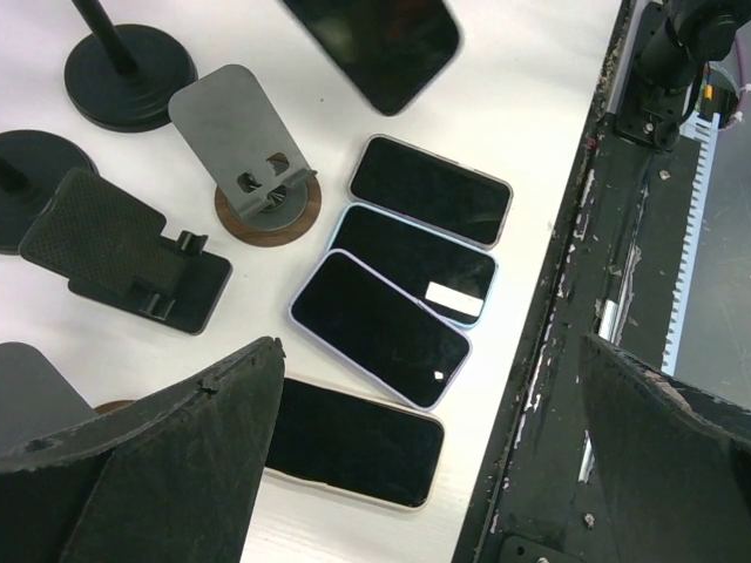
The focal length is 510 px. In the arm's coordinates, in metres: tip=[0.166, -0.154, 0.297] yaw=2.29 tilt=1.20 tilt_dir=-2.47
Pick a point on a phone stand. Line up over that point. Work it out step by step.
Phone stand: at (93, 239)
Going straight down, the gripper lands at: (395, 412)
Error right in the image ≈ -0.203 m
Error up in the image ≈ 0.103 m
Image right, in the arm's axes = (cos(yaw), sin(yaw)) = (cos(2.29), sin(2.29)) = (-0.659, 0.752)
Image up, in the arm's axes = (-sin(yaw), cos(yaw)) = (-0.752, -0.659)
Move = error right × image right + error up × image up = -0.203 × (-0.659, 0.752) + 0.103 × (-0.752, -0.659) = (0.056, -0.221) m
Goal = tip + move = (0.166, -0.154) + (0.056, -0.221) = (0.222, -0.375) m
Length of the move = √(0.056² + (-0.221)²) = 0.228 m
Lined up before moving (within 0.02 m)? 0.228 ≥ 0.02, so no
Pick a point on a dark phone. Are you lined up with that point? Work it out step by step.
Dark phone: at (352, 445)
Going straight down, the gripper lands at: (395, 412)
Error right in the image ≈ -0.033 m
Error up in the image ≈ -0.026 m
Image right, in the arm's axes = (cos(yaw), sin(yaw)) = (cos(2.29), sin(2.29)) = (-0.659, 0.752)
Image up, in the arm's axes = (-sin(yaw), cos(yaw)) = (-0.752, -0.659)
Move = error right × image right + error up × image up = -0.033 × (-0.659, 0.752) + (-0.026) × (-0.752, -0.659) = (0.041, -0.008) m
Goal = tip + move = (0.166, -0.154) + (0.041, -0.008) = (0.207, -0.162) m
Length of the move = √(0.041² + (-0.008)²) = 0.042 m
Lined up (within 0.02 m)? 0.042 ≥ 0.02, so no
